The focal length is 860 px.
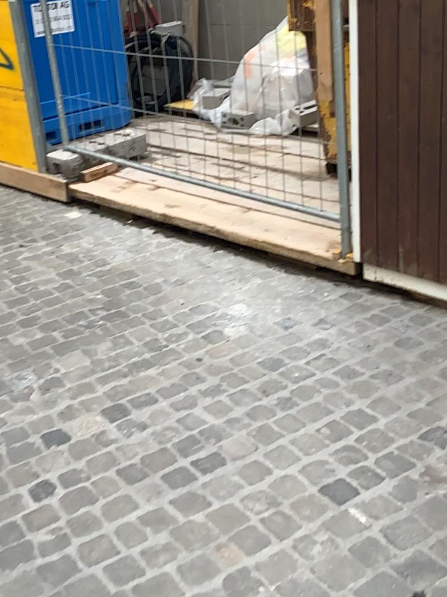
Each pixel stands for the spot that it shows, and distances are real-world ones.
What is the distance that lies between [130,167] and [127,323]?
1.74 m

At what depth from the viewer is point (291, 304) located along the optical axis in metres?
3.45

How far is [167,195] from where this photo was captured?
4421 millimetres

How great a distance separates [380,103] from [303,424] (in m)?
1.25

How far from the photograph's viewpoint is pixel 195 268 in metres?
3.88

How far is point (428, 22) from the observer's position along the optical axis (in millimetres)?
2885

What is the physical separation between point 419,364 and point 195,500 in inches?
38.7

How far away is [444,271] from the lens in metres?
3.23

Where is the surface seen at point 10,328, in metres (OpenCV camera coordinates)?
(-0.87, 0.12, 3.48)

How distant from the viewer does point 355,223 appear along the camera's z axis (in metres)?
3.47

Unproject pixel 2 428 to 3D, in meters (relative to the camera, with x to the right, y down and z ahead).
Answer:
(-0.72, 0.42, 2.78)

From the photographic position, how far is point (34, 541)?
228cm

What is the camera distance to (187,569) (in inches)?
84.6

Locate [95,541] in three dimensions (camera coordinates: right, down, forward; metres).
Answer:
(-0.34, 0.63, 2.27)

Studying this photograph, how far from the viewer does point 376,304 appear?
3377 mm
